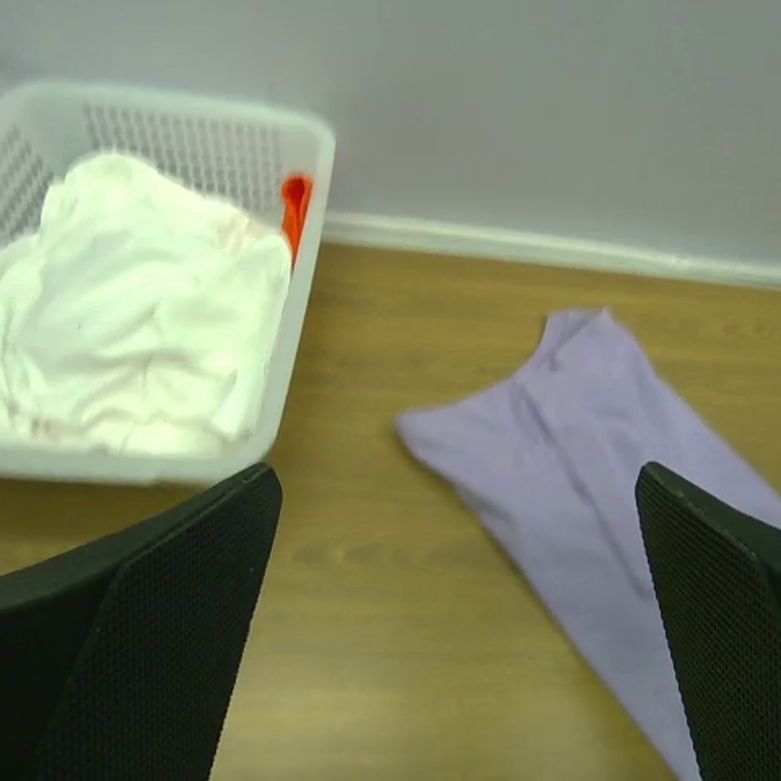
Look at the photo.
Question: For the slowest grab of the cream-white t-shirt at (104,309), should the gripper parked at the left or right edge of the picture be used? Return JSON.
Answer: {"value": "right"}

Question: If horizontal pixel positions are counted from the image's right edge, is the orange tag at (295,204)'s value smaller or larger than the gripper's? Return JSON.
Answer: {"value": "larger"}

